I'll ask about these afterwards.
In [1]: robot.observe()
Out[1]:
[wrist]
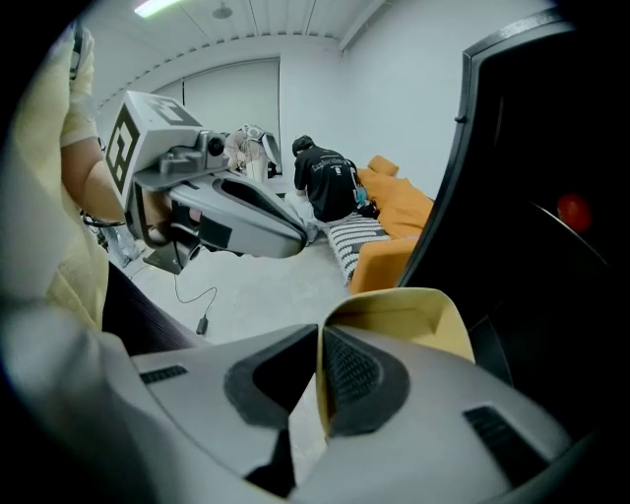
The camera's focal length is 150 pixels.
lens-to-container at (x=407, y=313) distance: 0.14 m
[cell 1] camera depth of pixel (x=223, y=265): 1.20 m
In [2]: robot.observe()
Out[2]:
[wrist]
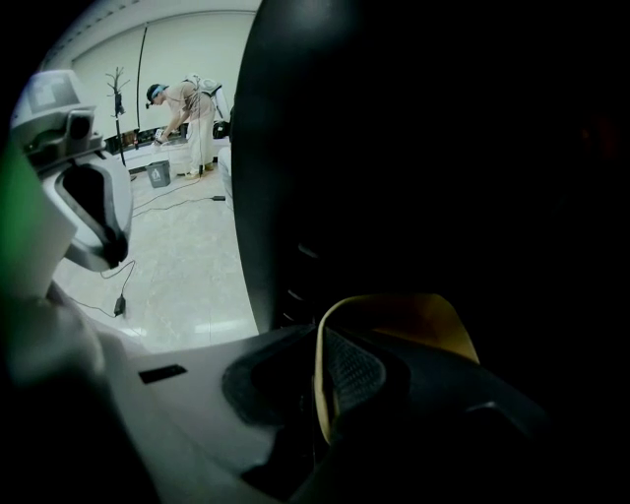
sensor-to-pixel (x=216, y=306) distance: 0.61 m
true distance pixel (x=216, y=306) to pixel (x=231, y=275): 0.19 m
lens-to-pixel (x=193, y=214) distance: 1.02 m
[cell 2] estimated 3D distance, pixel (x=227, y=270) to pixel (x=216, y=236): 0.34 m
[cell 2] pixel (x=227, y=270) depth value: 0.77 m
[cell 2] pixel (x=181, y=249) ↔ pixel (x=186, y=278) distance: 0.27 m
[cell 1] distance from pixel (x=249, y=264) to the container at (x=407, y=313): 1.29 m
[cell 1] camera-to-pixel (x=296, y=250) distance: 0.11 m
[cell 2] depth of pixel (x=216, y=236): 0.93 m
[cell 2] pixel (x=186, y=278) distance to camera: 0.65 m
